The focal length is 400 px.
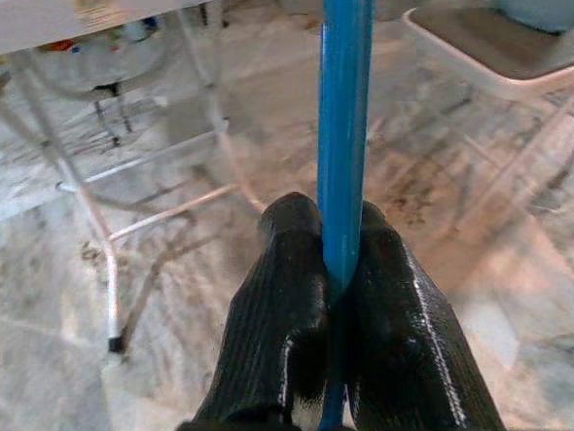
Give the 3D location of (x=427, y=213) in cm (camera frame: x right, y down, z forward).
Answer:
(38.4, -0.5, 107.8)

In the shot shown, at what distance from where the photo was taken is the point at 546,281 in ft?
3.085

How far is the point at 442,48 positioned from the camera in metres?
0.841

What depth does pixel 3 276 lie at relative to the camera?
1.038 meters

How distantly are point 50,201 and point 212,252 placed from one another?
0.555 metres

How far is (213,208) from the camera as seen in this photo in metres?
1.127

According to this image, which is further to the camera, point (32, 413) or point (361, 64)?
point (32, 413)

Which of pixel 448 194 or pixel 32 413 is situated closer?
pixel 32 413

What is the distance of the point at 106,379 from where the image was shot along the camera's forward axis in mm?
863

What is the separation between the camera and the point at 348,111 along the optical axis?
6.4cm

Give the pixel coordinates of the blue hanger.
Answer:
(345, 102)

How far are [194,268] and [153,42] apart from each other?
1.752 ft

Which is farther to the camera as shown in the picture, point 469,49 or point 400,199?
point 400,199

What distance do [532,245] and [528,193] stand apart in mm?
183

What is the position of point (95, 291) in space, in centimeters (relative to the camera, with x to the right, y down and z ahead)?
(-47.4, 18.8, 99.1)

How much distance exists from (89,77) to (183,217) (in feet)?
1.415

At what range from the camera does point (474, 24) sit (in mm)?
888

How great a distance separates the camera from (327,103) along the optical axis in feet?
0.211
